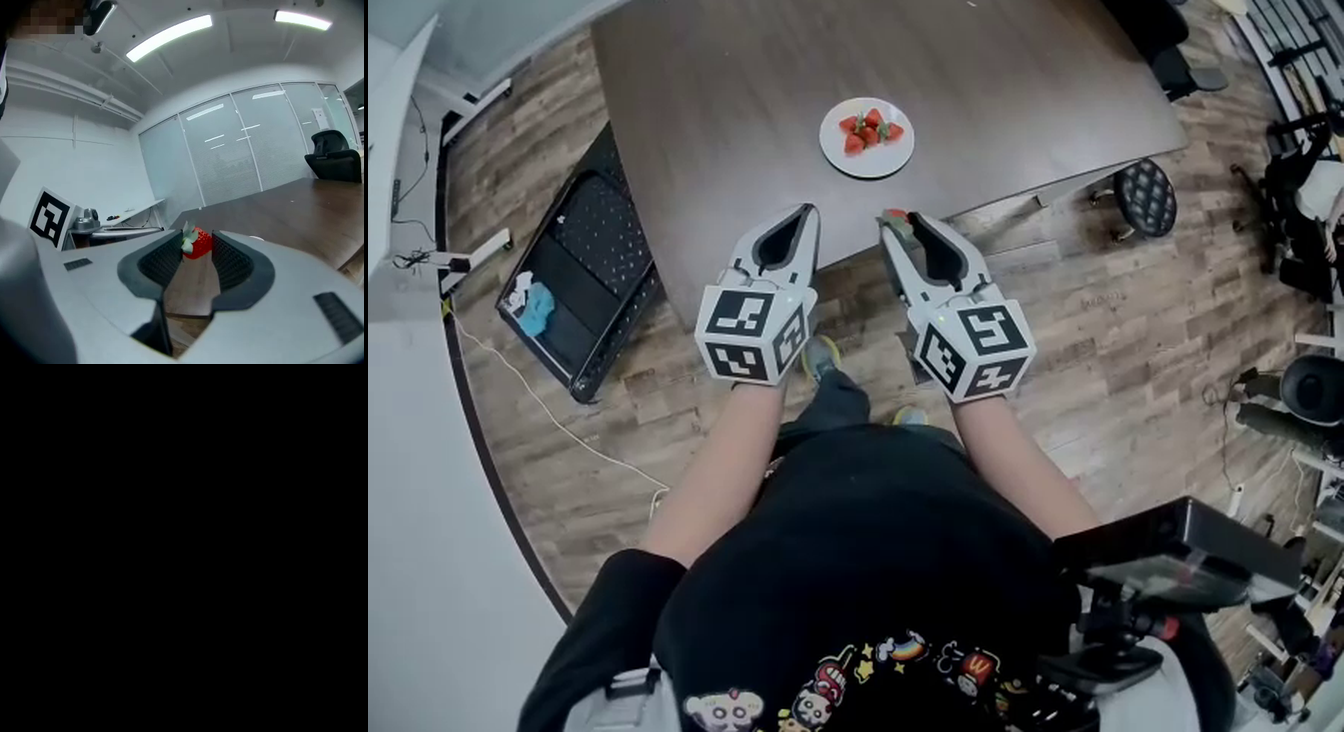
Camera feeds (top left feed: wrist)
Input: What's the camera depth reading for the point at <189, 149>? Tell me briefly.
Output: 2.0 m from the camera.
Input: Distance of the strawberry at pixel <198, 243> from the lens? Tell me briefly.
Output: 0.1 m or so.
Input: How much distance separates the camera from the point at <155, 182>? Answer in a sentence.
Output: Its depth is about 2.4 m.
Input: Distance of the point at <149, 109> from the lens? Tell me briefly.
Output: Maybe 2.3 m.
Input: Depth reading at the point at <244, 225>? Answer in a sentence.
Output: Its depth is about 0.4 m.
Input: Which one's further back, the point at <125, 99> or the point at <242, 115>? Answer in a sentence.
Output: The more distant is the point at <125, 99>.
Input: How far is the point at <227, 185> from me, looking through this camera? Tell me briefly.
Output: 1.8 m.
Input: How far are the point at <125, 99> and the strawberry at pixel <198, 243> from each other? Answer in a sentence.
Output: They're about 3.4 m apart.
